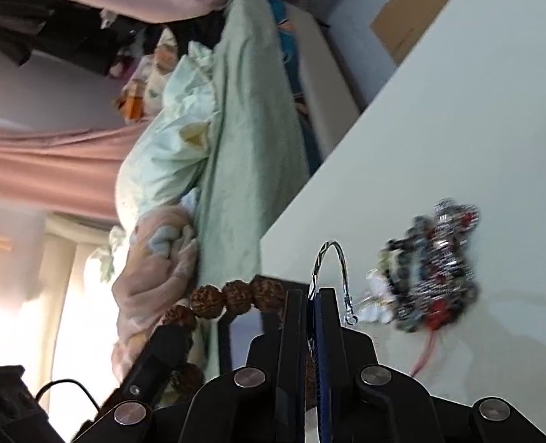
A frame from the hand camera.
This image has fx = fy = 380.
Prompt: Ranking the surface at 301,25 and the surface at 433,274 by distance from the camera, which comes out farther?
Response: the surface at 301,25

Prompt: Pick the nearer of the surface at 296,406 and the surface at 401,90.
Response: the surface at 296,406

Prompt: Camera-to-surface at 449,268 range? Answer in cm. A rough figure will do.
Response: approx. 20 cm

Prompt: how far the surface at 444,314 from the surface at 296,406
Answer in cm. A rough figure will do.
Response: approx. 16 cm

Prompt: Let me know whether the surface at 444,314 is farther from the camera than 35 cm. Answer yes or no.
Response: no

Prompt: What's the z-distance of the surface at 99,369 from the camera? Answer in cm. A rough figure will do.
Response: approx. 186 cm

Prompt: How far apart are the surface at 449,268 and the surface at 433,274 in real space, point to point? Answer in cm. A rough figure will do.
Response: approx. 1 cm

